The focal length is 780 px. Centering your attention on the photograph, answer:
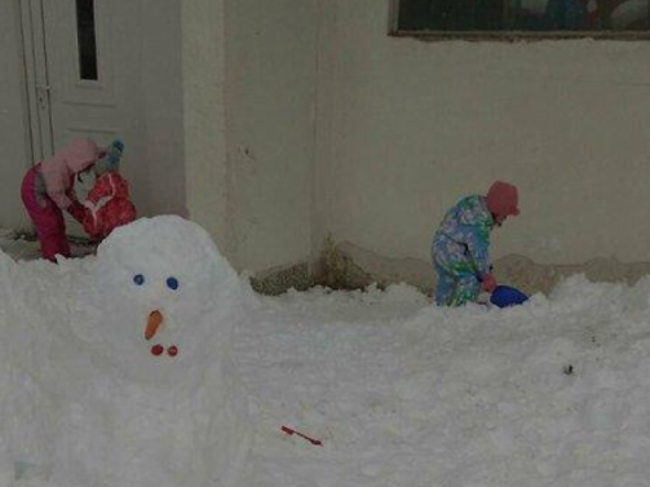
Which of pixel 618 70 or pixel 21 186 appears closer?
pixel 618 70

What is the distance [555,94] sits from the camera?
5.60m

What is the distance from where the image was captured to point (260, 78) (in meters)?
5.42

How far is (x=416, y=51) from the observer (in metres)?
5.78

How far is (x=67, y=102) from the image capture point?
6.51m

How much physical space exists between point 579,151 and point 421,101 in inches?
45.8

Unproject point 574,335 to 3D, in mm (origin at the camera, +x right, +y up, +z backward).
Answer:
(1288, -478, -4159)

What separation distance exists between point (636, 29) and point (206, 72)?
290cm

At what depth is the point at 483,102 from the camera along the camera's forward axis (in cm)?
575

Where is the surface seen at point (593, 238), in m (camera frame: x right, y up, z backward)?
(1.92, 0.03, -5.78)

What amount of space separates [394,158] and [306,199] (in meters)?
0.75

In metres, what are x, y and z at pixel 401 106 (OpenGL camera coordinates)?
(0.57, 1.02, -5.92)

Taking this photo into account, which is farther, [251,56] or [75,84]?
[75,84]

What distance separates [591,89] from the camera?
5.53m

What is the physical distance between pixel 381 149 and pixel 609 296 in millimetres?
2136

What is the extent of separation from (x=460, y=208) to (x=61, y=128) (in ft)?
11.7

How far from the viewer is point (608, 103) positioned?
5534 mm

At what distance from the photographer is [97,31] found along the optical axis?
6.25 metres

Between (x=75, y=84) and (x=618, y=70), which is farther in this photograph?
(x=75, y=84)

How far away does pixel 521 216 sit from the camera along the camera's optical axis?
5.87 meters

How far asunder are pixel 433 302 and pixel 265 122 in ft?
5.99
